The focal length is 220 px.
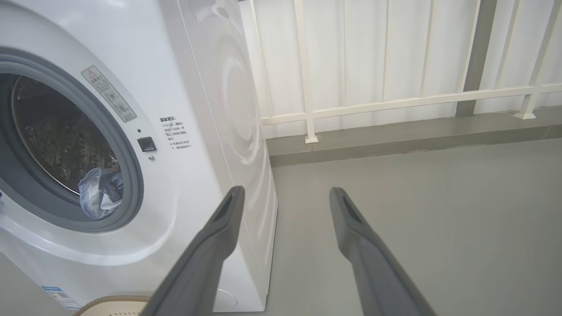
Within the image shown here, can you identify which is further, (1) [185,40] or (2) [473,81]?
(2) [473,81]

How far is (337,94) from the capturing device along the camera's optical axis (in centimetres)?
119.7

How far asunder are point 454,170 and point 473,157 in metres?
0.18

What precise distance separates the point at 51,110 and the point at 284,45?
971 mm

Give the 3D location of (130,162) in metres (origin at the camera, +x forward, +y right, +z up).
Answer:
(0.346, -0.241, 0.022)

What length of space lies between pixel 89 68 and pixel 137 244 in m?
0.34

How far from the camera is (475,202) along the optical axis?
29.46 inches

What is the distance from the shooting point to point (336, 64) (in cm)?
112.6

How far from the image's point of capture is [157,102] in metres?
0.28

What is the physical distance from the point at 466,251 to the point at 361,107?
2.716ft

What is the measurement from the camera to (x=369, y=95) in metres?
1.18

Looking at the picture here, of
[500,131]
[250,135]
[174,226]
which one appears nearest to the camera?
[174,226]

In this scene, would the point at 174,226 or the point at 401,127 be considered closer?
the point at 174,226

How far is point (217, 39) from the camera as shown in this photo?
380mm

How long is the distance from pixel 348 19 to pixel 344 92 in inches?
13.28

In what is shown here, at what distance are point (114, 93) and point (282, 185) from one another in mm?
824

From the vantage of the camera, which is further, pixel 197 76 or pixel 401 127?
pixel 401 127

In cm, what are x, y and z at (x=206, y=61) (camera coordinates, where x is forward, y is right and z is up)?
(32.4, -11.2, 17.3)

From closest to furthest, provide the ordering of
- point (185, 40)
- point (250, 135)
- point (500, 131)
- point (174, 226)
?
1. point (185, 40)
2. point (174, 226)
3. point (250, 135)
4. point (500, 131)

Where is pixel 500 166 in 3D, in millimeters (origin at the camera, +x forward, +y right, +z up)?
(898, 952, 43)

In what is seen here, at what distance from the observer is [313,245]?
0.71 m

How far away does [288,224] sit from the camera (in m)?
0.81

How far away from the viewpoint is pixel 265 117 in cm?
124.3
